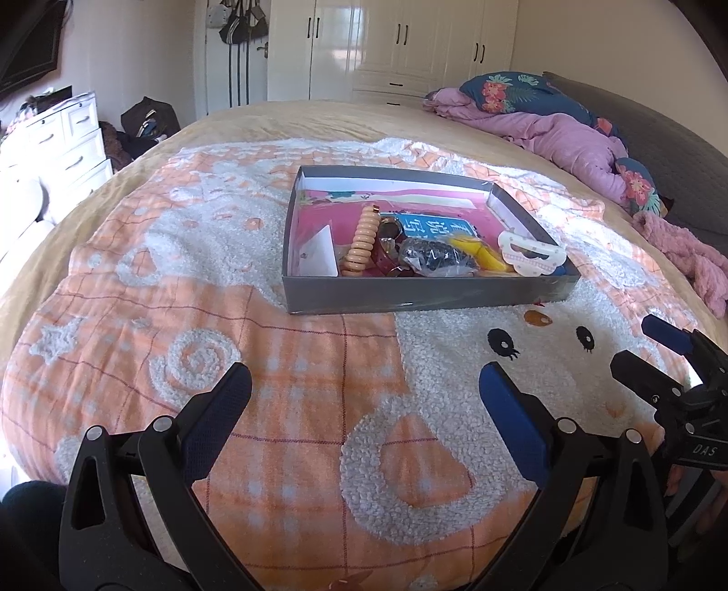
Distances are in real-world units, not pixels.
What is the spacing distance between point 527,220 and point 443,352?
0.256 m

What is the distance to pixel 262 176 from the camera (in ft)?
1.334

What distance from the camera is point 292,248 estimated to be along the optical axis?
246 mm

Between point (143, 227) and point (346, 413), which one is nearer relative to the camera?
point (346, 413)

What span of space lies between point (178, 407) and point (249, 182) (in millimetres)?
339

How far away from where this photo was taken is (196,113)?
2.408m

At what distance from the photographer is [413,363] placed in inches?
7.53

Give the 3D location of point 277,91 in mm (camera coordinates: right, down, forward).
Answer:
(-801, -1840, 2034)

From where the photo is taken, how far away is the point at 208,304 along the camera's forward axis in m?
0.200

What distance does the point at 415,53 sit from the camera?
1.886m

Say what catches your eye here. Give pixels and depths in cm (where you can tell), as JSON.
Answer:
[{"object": "dark red glossy band", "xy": [383, 258]}, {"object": "fleecy orange-and-white blanket", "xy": [282, 346], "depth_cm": 18.7}, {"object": "shallow grey cardboard box", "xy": [423, 298], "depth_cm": 22.2}, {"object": "ribbed peach spiral hair tie", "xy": [361, 243]}]

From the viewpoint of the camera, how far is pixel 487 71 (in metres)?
1.984

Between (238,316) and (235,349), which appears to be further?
(238,316)

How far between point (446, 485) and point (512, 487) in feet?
0.150

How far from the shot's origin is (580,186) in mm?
756

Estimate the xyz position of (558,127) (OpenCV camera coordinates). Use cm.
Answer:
(84.8, -70.9, 84.7)

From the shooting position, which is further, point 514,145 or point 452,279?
point 514,145

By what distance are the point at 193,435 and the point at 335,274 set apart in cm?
16.2
